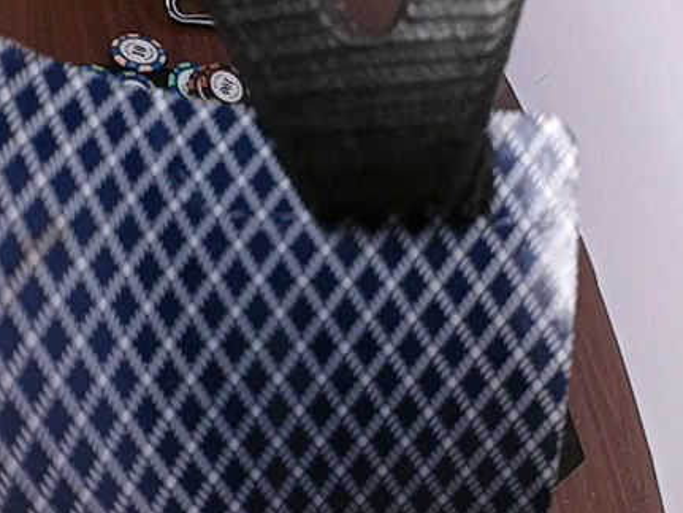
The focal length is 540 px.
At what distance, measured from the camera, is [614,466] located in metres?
0.47

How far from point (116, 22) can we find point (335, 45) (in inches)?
14.64

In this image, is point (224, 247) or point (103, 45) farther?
point (103, 45)

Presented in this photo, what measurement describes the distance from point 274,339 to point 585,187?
601mm

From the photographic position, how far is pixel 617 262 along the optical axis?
552 mm

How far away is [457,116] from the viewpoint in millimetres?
44

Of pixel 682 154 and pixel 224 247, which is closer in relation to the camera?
pixel 224 247

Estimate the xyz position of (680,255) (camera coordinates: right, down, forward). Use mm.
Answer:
(359, -5, 492)

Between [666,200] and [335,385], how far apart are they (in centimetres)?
56.8

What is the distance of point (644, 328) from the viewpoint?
20.93 inches

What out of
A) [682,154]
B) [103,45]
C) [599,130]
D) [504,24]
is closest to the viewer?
[504,24]

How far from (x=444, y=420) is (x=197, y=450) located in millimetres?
26

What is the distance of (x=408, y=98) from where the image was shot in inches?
1.73

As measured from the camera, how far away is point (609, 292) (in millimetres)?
562

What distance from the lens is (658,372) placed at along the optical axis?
1.708 ft

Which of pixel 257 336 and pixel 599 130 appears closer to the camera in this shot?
pixel 257 336

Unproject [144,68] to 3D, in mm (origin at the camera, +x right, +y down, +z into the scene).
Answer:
(-132, -129, 334)

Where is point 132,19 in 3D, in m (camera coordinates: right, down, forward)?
(-0.152, -0.176, 0.350)

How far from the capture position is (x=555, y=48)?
574mm

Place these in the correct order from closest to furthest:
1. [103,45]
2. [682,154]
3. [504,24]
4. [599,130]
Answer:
1. [504,24]
2. [103,45]
3. [682,154]
4. [599,130]

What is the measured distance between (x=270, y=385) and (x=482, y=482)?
26 mm

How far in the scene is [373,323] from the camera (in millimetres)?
55
